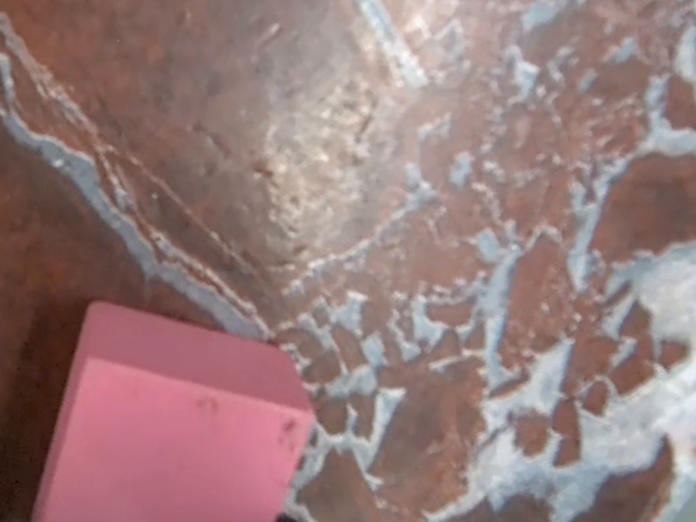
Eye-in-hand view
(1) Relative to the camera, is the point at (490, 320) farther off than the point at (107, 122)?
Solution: yes
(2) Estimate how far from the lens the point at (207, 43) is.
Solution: 83 millimetres
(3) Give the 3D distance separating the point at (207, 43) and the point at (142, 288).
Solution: 32 millimetres
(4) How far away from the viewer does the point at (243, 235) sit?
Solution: 93 millimetres
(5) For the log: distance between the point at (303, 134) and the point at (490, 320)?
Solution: 38 millimetres
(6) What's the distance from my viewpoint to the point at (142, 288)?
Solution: 91 millimetres
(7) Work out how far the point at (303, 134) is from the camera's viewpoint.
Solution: 91 millimetres
